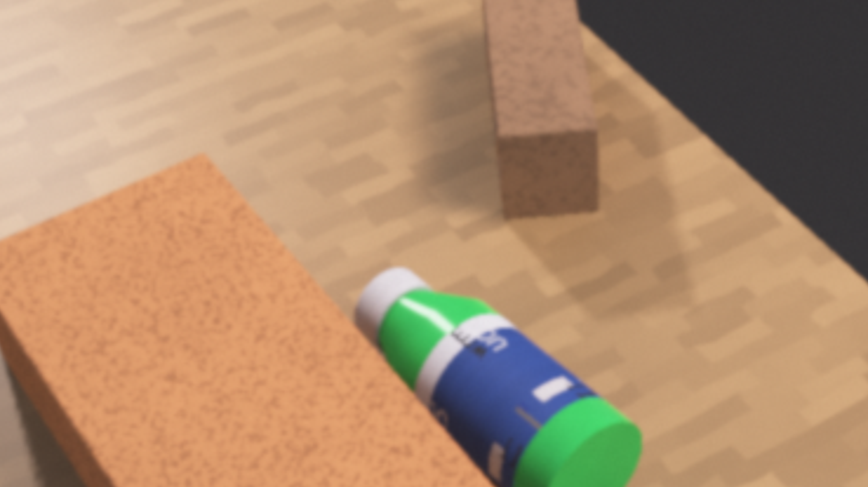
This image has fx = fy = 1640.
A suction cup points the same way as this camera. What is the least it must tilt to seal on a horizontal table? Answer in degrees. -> 47
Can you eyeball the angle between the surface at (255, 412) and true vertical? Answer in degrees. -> 90
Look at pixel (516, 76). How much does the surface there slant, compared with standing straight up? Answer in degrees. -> 90
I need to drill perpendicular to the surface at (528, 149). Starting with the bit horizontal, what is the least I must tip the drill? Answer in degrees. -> 0
